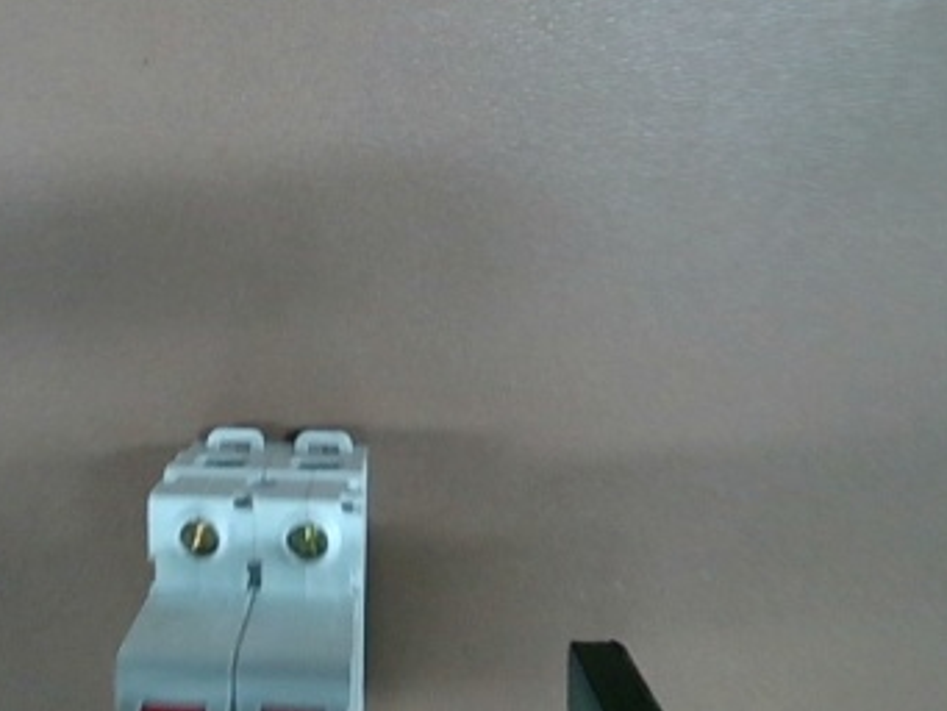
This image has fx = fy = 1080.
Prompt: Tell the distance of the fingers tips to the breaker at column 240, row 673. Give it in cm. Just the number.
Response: 0.5

